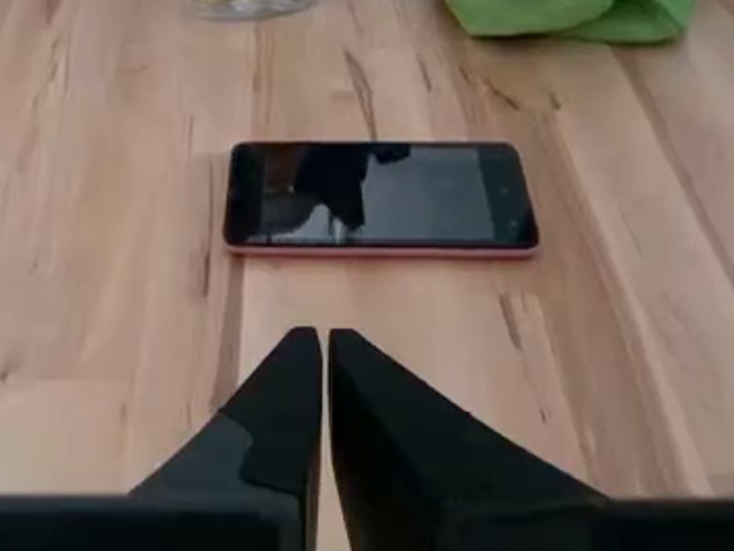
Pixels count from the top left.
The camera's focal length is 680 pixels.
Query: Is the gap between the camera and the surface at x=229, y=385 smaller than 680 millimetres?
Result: yes
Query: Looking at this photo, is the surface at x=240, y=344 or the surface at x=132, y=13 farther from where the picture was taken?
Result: surface at x=132, y=13
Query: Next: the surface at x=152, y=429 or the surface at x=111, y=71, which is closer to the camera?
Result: surface at x=152, y=429
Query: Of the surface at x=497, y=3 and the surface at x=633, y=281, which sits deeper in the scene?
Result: surface at x=497, y=3
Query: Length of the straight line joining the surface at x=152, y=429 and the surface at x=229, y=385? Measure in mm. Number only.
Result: 36
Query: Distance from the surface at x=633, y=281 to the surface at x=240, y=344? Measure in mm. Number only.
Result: 180
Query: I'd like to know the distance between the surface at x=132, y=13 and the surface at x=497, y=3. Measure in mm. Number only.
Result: 238
